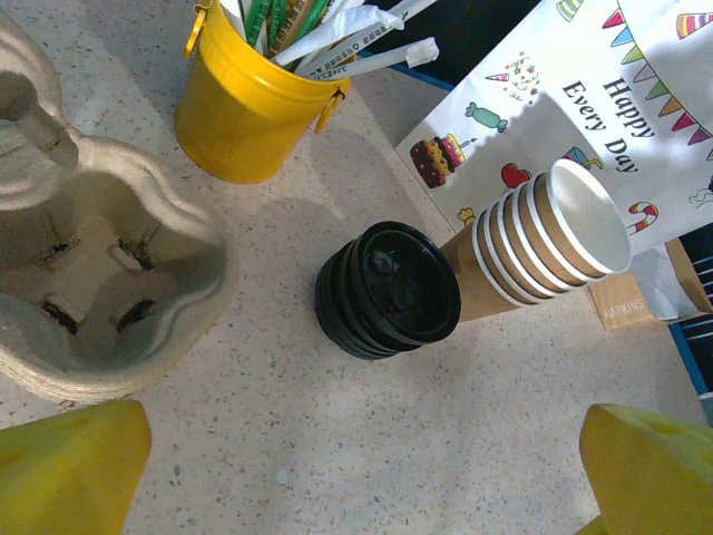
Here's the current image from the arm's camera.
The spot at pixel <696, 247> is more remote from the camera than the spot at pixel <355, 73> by 0.419 metres.
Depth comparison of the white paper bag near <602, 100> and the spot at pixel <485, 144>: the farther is the spot at pixel <485, 144>.
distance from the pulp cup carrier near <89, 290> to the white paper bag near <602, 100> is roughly 0.368 metres
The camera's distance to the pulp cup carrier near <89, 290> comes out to 0.211 metres.
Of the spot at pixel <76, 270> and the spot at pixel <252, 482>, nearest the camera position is the spot at pixel <76, 270>.
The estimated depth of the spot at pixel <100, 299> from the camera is 0.212 metres.
